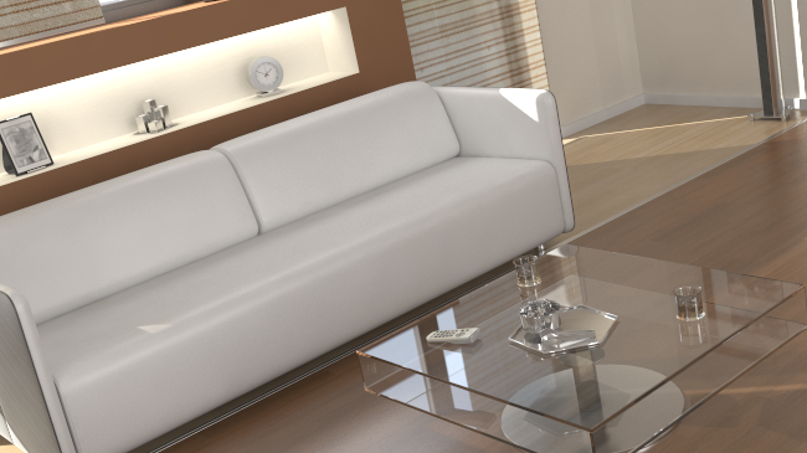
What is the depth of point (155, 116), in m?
4.646
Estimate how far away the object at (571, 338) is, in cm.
296.2
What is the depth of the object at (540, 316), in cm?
305.0
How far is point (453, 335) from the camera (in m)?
3.091
